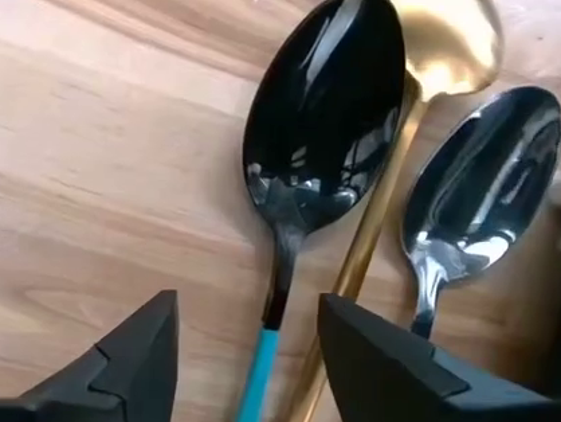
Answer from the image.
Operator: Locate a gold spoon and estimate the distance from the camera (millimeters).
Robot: (439, 67), 129 millimetres
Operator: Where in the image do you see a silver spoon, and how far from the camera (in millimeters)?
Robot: (479, 167), 129 millimetres
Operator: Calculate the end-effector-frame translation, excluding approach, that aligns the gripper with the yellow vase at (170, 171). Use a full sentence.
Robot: I can't tell, because I don't see any yellow vase.
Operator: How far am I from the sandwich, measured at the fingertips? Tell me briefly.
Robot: No sandwich in view, so I can't say.
